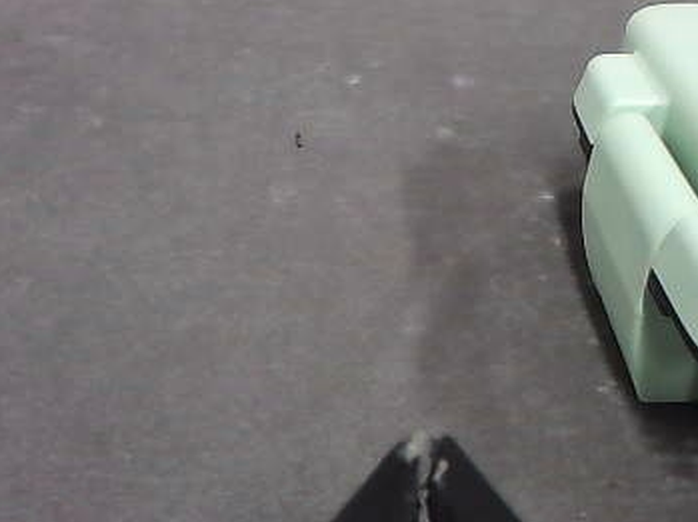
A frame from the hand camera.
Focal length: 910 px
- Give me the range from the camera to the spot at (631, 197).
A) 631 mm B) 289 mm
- B
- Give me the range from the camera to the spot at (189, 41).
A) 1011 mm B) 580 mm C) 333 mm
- B
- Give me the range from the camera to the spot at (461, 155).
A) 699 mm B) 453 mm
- B
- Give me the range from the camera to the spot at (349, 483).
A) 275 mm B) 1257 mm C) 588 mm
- A
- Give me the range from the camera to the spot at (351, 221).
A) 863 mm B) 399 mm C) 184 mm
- B
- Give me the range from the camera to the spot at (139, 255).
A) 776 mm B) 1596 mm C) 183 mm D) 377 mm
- D
